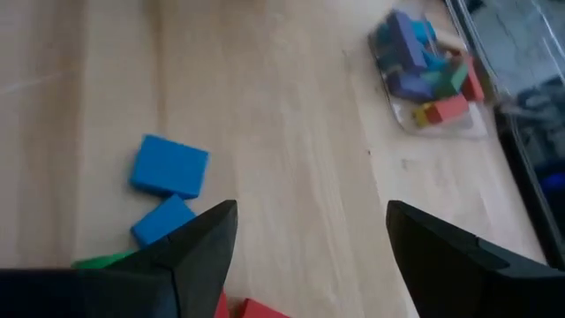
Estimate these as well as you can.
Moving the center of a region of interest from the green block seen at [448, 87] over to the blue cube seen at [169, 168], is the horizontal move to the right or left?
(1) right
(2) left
(2) left
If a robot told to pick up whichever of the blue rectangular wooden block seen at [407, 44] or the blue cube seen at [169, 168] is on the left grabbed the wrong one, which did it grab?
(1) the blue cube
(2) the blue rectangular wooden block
(2) the blue rectangular wooden block
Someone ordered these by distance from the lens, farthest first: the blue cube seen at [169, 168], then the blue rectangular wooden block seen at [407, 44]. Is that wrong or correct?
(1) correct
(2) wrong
(2) wrong
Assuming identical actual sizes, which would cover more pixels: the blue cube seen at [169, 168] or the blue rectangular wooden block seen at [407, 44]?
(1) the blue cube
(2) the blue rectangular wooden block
(1) the blue cube
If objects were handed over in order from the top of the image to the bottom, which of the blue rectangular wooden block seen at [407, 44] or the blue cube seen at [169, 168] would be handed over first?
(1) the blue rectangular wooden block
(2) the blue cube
(1) the blue rectangular wooden block
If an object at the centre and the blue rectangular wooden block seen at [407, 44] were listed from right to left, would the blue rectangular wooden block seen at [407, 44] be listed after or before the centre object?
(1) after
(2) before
(2) before
